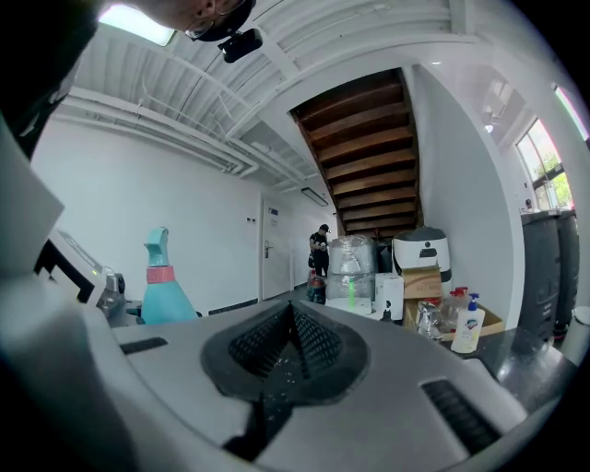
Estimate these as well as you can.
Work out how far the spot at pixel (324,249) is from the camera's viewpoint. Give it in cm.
302.1
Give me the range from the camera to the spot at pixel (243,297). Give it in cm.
208.8
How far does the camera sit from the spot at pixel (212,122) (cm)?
138.0
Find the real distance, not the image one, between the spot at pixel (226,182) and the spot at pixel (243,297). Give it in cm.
187.1
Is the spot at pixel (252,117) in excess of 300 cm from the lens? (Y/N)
N
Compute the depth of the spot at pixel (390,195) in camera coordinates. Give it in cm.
172.3
